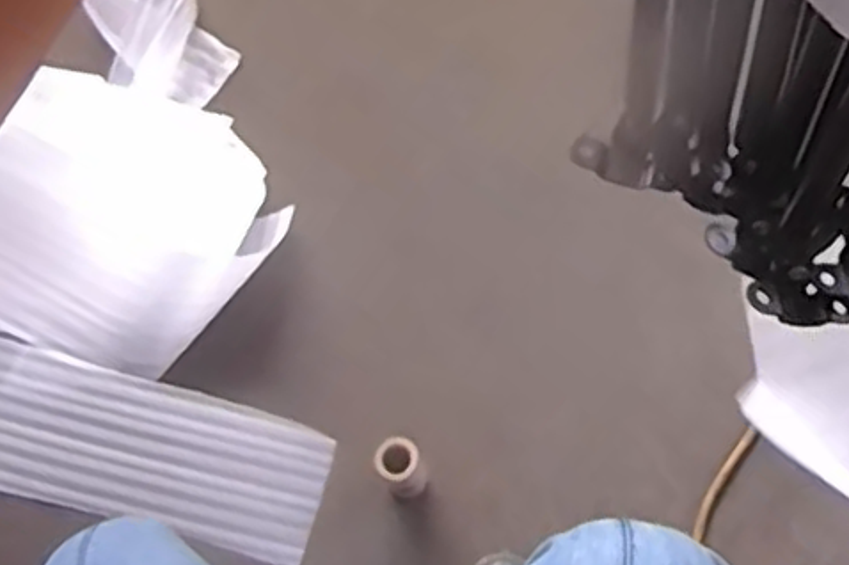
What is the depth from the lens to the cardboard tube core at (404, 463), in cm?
85.5
